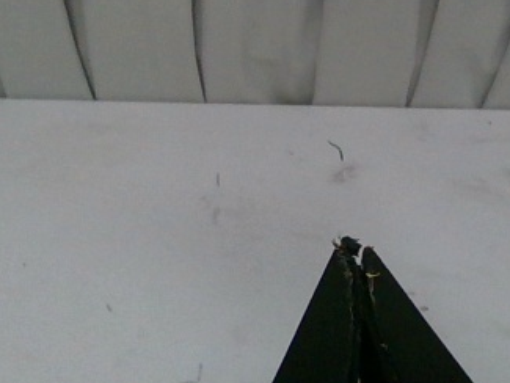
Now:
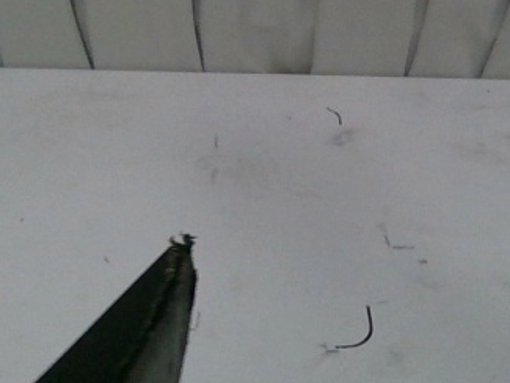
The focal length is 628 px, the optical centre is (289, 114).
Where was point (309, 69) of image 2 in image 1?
[311, 100]
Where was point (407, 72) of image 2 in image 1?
[408, 103]
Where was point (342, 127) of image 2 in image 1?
[344, 163]
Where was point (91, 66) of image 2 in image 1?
[93, 97]
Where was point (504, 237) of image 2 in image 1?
[505, 281]
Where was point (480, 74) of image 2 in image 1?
[482, 105]
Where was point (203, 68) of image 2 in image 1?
[205, 99]
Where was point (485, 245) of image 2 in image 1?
[486, 291]
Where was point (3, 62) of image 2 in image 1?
[6, 92]
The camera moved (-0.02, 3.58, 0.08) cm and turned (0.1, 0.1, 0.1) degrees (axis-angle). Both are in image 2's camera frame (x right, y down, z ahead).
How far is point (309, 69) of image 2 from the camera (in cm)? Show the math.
In image 1: (311, 100)
Lens distortion: small
Corrected for the turn = (311, 100) rotated by (-0.1, -0.1, -0.1) degrees = (310, 101)
Shift in y = 101 − 69 = 32 px
Pixels from centre = 101 − 114 = -13 px
Depth = (focal length × move down − pixels from centre × move ahead) / shift = (628 × 3.58 − (-13) × 0.08) / 32 = (2248.24 − (-1.04)) / 32 = 2249.28 / 32 = 70.3 cm
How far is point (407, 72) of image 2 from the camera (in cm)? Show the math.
In image 1: (408, 103)
Lens distortion: small
Corrected for the turn = (408, 103) rotated by (-0.1, -0.1, -0.1) degrees = (407, 104)
Shift in y = 104 − 72 = 32 px
Pixels from centre = 104 − 114 = -10 px
Depth = (focal length × move down − pixels from centre × move ahead) / shift = (628 × 3.58 − (-10) × 0.08) / 32 = (2248.24 − (-0.8)) / 32 = 2249.04 / 32 = 70.3 cm
